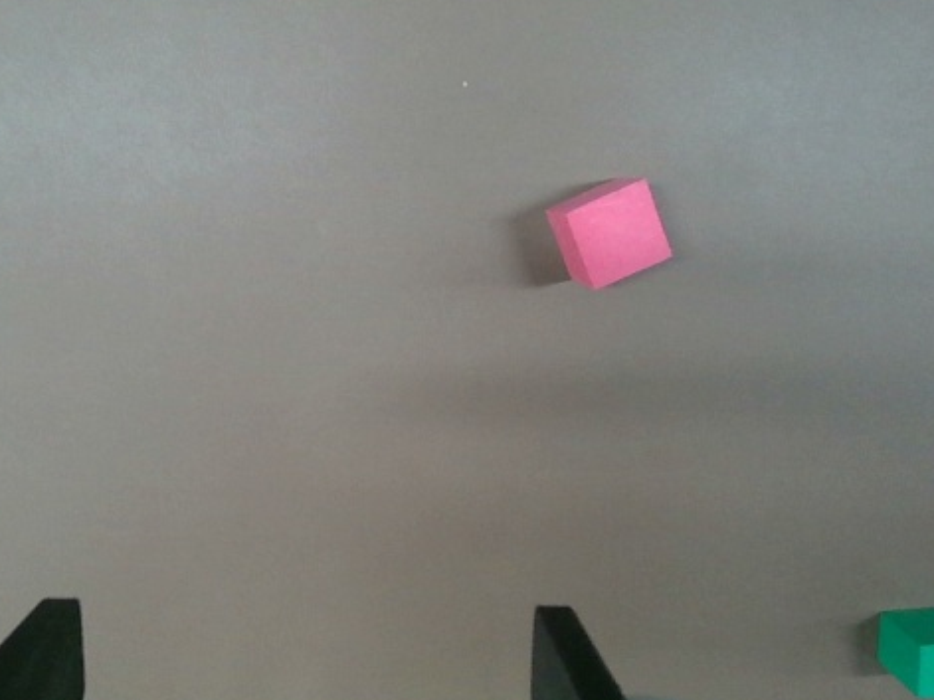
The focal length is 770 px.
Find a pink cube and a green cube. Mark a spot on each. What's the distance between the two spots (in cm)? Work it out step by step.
Pink cube: pixel (608, 230), depth: about 53.4 cm
Green cube: pixel (933, 655), depth: about 61.4 cm
Gap in the image plane: about 43.9 cm
Depth gap = 61.4 - 53.4 = 8.0 cm
Straight-line distance = sqrt(gap in the image plane^2 + depth gap^2) = sqrt(43.9^2 + 8.0^2) = 44.6 cm
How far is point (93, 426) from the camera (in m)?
0.634
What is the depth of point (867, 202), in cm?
58.5
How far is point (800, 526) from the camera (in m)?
0.645
